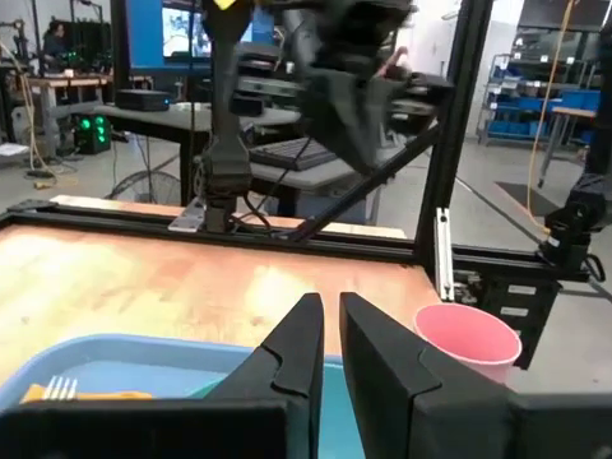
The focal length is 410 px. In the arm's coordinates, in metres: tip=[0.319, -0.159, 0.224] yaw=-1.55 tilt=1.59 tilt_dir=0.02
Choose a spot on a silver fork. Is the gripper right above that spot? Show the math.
Silver fork: pixel (61, 386)
Spot straight below the gripper: below the picture
Gap right in the picture ~ -0.194 m
Gap up in the picture ~ 0.218 m
Picture right, in the arm's axes = (cos(yaw), sin(yaw)) = (cos(-1.55), sin(-1.55)) = (0.021, -1.000)
Picture up, in the arm's axes = (-sin(yaw), cos(yaw)) = (1.000, 0.021)
Move = gap right * picture right + gap up * picture up = -0.194 * (0.021, -1.000) + 0.218 * (1.000, 0.021) = (0.214, 0.199) m
New position = tip + move = (0.319, -0.159) + (0.214, 0.199) = (0.533, 0.040) m
Distance to move = sqrt(0.214**2 + 0.199**2) = 0.292 m
Lined up (within 0.02 m)? 0.292 >= 0.02, so no
